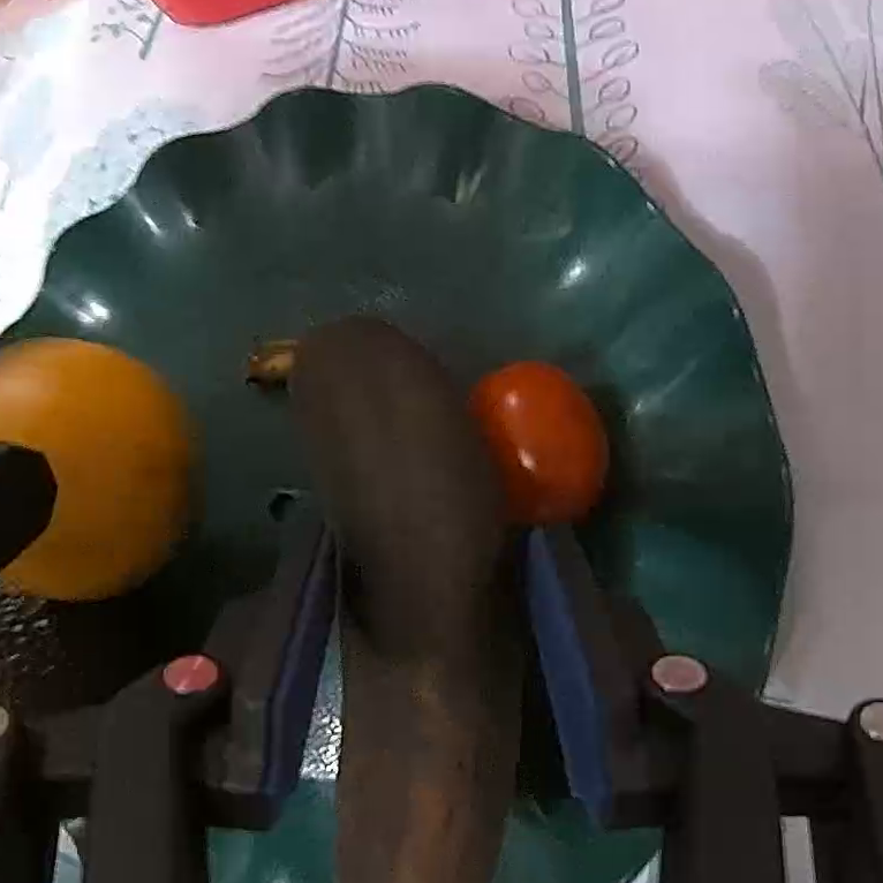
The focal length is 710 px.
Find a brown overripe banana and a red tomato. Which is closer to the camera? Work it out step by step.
Brown overripe banana: pixel (417, 579), depth ≈ 10.9 cm
Red tomato: pixel (538, 440), depth ≈ 14.4 cm
Comparison: 10.9 < 14.4
Closer: brown overripe banana
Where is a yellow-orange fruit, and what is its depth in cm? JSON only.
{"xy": [95, 463], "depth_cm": 13.2}
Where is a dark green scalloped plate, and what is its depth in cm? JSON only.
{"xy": [383, 164], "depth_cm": 19.4}
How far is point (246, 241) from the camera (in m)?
0.209
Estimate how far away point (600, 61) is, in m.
0.205
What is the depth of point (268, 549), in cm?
18.0
